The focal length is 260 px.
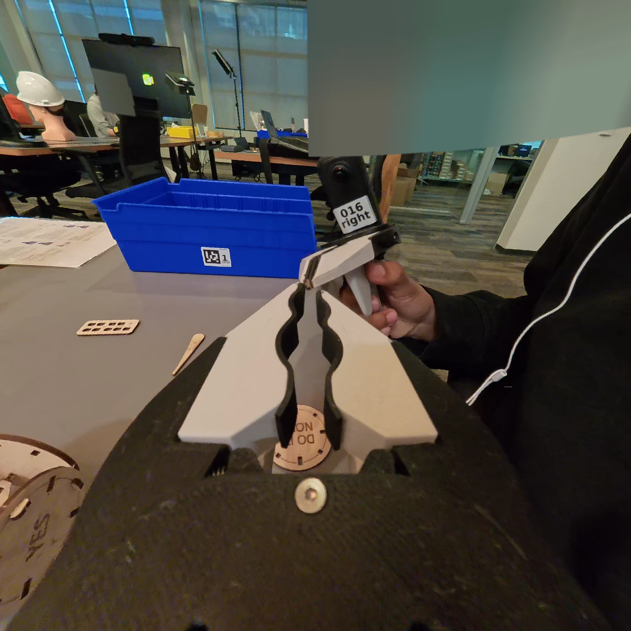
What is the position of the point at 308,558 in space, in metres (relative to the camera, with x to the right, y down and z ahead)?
(-0.001, 0.039, 0.043)

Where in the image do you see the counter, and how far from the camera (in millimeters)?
(102, 375), 241 millimeters

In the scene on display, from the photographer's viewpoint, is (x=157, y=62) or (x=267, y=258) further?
(x=157, y=62)

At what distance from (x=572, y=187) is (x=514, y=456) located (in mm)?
3156

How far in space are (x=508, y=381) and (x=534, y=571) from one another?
9.65 inches

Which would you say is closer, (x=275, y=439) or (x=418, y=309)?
(x=275, y=439)

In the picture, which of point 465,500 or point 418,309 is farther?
point 418,309

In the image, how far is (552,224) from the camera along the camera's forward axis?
7.992 ft

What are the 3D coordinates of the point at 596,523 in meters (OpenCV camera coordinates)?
(0.149, 0.110, 0.140)

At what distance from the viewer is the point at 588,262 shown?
19.3 centimetres

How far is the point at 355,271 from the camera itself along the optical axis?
19.7cm

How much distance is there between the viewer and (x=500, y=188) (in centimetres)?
478.6

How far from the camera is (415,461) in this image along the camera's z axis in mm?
60

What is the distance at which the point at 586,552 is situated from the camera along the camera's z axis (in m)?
0.140

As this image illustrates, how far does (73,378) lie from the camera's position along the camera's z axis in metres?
0.236

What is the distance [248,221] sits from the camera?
356 millimetres

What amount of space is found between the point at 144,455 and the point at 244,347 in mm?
40

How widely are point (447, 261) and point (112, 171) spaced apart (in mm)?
2973
